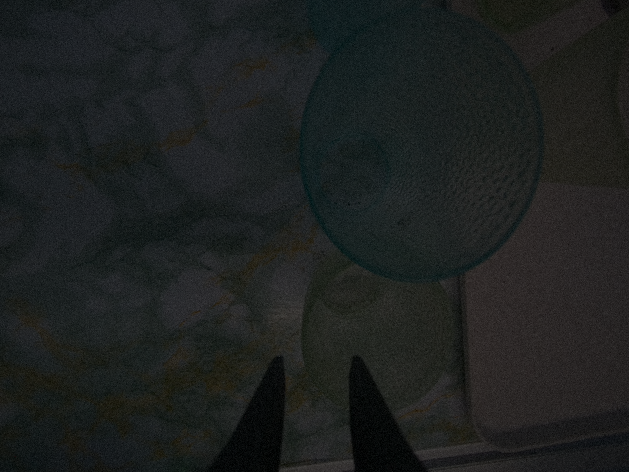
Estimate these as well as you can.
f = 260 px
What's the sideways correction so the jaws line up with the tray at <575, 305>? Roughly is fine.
Right: 21 cm
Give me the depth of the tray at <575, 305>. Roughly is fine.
Approximately 22 cm
